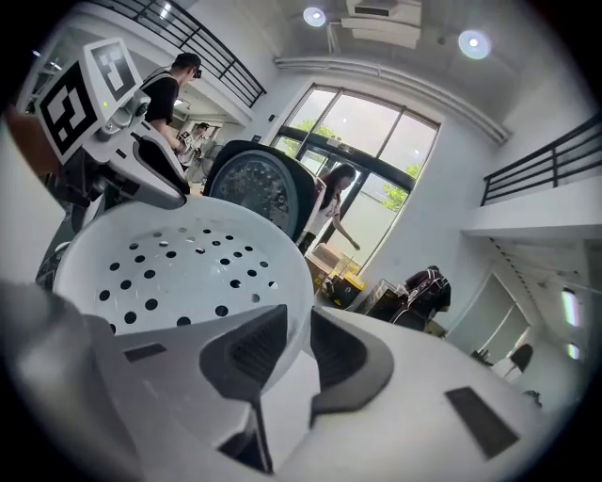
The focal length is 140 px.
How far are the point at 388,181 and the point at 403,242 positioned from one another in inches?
48.93

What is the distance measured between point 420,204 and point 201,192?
3261 mm

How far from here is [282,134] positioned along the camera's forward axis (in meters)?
3.245

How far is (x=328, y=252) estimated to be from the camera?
2468 millimetres

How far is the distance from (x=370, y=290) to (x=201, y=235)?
2.698 meters

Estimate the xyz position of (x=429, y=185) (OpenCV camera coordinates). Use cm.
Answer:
(229.2, -94.5, 195.6)

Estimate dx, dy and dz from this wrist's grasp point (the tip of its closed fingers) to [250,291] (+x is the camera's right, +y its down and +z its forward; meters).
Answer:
(-0.044, 0.000, 0.027)

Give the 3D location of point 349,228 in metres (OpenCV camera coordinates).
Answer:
(0.955, -0.205, 2.761)

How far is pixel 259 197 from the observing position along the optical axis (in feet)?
0.806

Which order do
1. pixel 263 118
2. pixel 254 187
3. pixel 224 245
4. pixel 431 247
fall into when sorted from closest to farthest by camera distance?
pixel 224 245, pixel 254 187, pixel 431 247, pixel 263 118

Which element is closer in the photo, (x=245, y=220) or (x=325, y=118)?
(x=245, y=220)

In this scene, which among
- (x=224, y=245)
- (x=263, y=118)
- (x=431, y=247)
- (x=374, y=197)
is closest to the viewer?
(x=224, y=245)

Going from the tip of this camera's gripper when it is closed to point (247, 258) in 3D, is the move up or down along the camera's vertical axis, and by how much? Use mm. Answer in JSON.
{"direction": "up", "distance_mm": 30}

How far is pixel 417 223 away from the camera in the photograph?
2074 mm

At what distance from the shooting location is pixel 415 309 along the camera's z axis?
1.104m

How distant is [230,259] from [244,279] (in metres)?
0.029

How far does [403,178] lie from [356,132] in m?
1.454

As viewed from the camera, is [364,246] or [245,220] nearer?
[245,220]

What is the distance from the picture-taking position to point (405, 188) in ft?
7.562

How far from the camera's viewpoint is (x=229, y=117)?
3.414 metres

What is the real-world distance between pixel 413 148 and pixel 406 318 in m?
3.137

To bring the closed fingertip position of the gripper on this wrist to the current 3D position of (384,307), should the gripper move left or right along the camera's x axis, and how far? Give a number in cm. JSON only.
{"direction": "right", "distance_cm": 107.7}

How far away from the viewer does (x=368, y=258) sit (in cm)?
260.9

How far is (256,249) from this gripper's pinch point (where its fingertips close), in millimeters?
84

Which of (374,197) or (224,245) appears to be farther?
(374,197)

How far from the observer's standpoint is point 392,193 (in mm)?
2444

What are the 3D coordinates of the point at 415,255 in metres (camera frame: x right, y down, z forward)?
(1.973, 0.298, 2.079)
